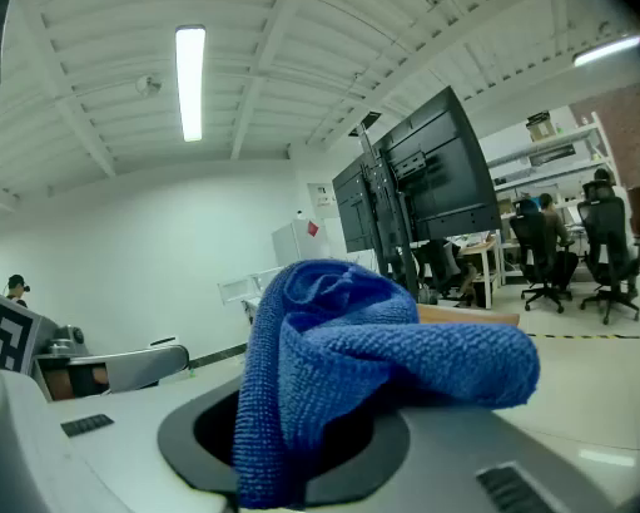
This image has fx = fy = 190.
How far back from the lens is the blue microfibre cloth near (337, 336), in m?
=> 0.069 m
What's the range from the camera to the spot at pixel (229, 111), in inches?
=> 70.9 in
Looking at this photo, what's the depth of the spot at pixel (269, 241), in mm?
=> 2602 mm
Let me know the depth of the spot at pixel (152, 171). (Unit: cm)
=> 188.4 cm
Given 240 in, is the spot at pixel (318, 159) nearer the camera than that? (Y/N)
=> Y
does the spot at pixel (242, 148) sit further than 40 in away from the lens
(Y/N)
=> Y
